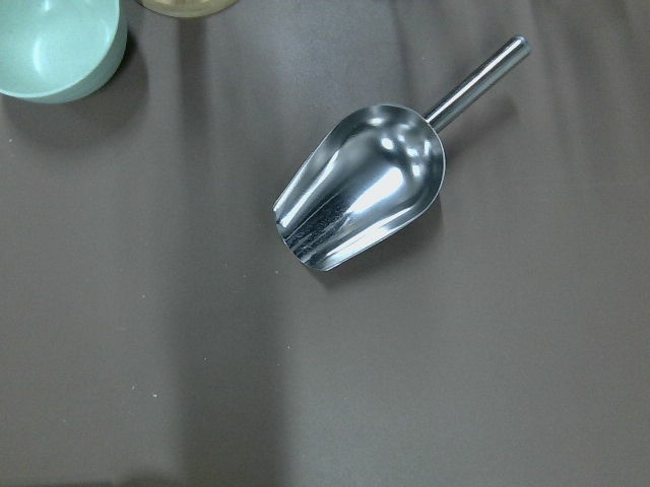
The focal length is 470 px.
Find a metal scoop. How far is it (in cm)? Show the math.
Position in the image: (371, 178)
Edge pixels: (295, 254), (501, 48)
Apparent size = √((501 − 295)² + (254 − 48)²) = 291 px
True size ≈ 22.1 cm
Distance = focal length × true size ÷ apparent size = 470 × 22.1 ÷ 291 = 35.7 cm
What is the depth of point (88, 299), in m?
0.400
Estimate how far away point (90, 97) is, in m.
0.420
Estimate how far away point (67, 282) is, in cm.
40.2
